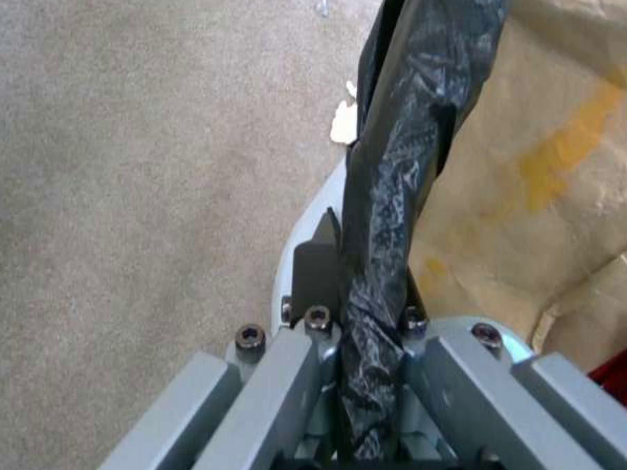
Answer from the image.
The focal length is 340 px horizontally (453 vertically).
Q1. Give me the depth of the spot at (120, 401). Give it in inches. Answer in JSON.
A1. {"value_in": 14.6}

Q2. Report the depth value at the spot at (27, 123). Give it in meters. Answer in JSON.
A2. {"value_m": 0.358}

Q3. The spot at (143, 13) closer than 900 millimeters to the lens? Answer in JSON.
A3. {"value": true}

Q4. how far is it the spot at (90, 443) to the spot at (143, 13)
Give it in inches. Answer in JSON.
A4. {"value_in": 15.1}

